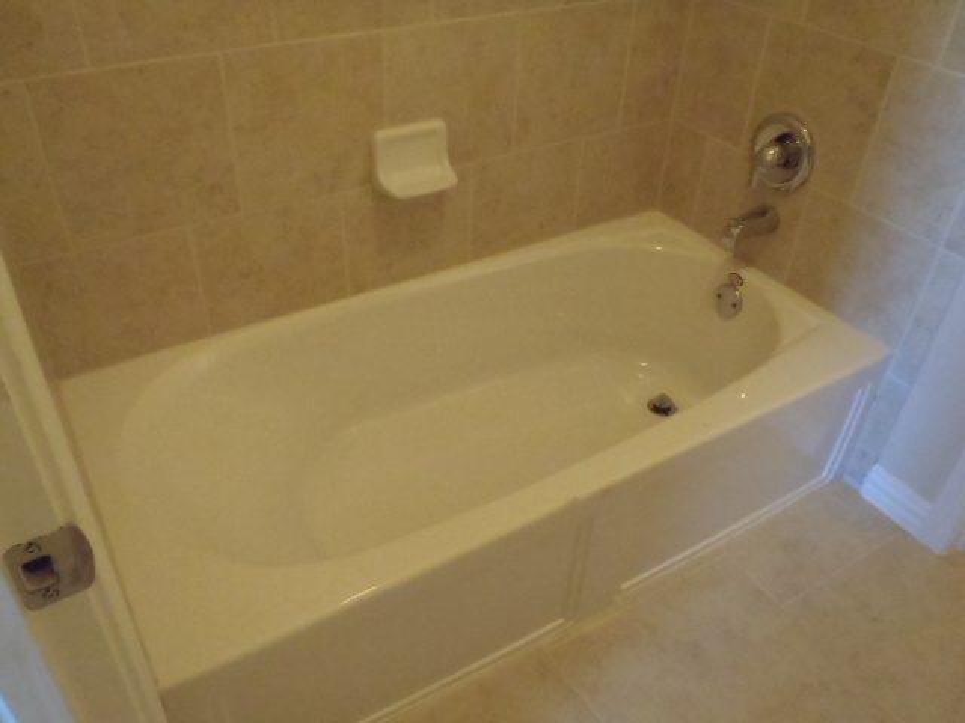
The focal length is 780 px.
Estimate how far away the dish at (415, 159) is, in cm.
161.5
